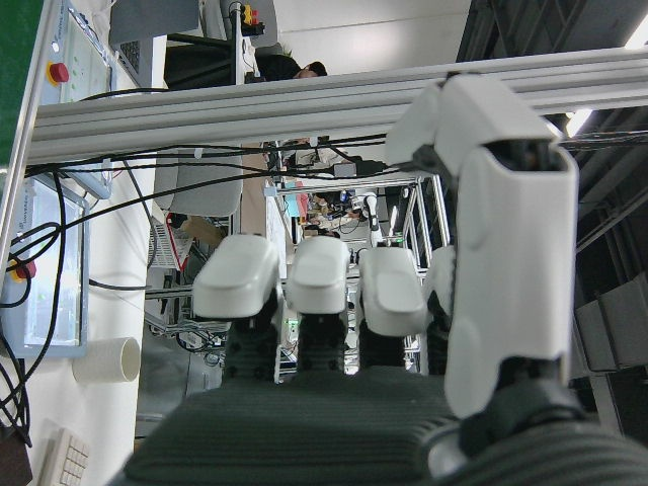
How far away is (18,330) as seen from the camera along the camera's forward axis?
66.6 centimetres

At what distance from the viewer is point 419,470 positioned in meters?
0.112

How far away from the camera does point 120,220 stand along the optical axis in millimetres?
1108

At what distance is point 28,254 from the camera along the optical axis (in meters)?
0.687

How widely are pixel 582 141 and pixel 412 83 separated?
0.202 metres

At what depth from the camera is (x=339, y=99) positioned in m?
0.502

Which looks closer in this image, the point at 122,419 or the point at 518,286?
the point at 518,286

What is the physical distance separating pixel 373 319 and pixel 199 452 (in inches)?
2.20

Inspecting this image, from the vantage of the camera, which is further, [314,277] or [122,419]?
[122,419]

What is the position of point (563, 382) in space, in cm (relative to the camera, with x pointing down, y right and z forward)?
(3.5, 6.1, 12.0)

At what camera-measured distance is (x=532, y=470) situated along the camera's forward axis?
0.328 feet

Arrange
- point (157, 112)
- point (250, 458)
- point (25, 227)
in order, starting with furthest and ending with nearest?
1. point (25, 227)
2. point (157, 112)
3. point (250, 458)

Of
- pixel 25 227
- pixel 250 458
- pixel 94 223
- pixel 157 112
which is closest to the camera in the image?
pixel 250 458

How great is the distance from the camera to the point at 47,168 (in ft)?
1.780

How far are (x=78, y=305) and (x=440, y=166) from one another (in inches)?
35.41

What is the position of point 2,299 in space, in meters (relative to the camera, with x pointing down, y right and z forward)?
(0.071, -0.435, 0.630)

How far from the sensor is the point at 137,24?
1098 millimetres

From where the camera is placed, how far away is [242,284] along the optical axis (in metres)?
0.114

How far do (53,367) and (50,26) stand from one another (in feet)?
1.984

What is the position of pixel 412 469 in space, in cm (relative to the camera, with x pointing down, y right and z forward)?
(5.3, 2.1, 11.2)

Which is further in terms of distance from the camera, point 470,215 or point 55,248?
point 55,248

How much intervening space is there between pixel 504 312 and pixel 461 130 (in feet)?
0.173

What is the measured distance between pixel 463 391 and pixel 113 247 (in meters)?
1.063
